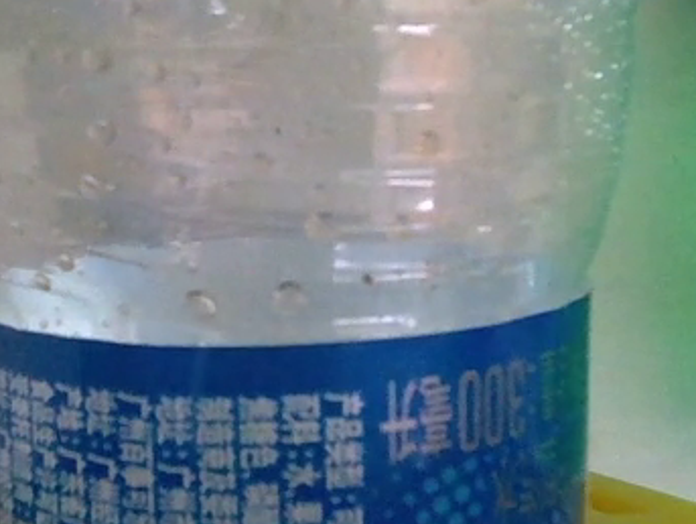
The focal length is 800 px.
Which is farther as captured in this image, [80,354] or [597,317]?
[597,317]

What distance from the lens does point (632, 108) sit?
0.12 metres

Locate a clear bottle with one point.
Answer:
(272, 128)

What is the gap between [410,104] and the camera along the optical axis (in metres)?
0.06

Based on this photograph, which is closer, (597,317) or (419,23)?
(419,23)

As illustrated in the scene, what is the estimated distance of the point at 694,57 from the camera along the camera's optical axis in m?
0.12

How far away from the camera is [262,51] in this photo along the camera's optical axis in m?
0.06

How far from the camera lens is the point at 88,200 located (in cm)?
5.7

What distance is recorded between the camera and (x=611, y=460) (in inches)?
4.79

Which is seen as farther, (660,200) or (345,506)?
(660,200)

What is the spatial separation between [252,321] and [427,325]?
12 mm

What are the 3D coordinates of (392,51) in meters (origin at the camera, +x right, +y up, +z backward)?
(0.003, 0.015, -0.057)

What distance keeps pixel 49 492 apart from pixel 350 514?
0.02 m

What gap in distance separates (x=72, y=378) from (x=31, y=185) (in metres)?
0.01

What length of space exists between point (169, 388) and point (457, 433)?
1.9 centimetres

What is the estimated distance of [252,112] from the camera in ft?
0.18

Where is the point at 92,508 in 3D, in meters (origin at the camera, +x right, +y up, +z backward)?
(-0.017, -0.017, -0.053)

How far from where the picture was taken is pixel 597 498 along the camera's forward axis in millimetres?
85
